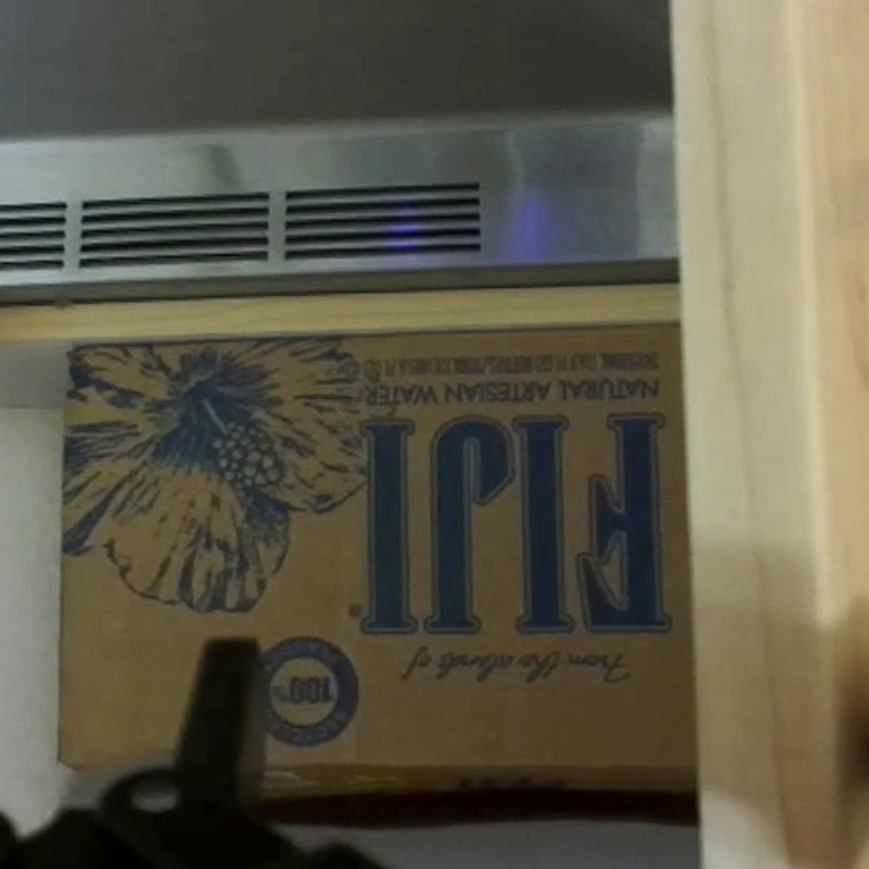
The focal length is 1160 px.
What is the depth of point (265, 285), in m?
0.499
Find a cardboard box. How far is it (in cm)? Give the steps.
Position in the image: (388, 504)
Endpoints: (374, 337), (378, 789)
Apparent size = √((378 - 374)² + (789 - 337)²) = 452 px
Physical size ≈ 19.5 cm
Distance = focal length · physical size / apparent size = 1160 · 19.5 / 452 = 50.0 cm
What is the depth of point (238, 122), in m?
0.494
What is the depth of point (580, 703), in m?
0.479
